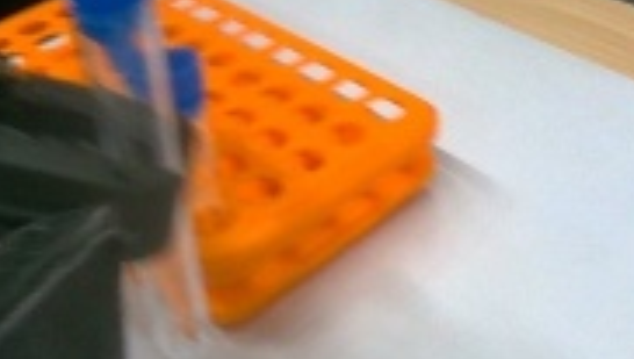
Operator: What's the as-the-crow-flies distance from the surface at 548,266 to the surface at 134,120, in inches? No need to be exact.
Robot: 8 inches
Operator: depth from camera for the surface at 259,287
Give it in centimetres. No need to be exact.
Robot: That's 29 centimetres.
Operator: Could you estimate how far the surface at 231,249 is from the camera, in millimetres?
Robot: It's roughly 270 millimetres from the lens.
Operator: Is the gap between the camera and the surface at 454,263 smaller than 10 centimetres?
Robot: No
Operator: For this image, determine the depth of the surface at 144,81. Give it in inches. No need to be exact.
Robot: Its depth is about 6 inches.
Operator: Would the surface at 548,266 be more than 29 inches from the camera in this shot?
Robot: No
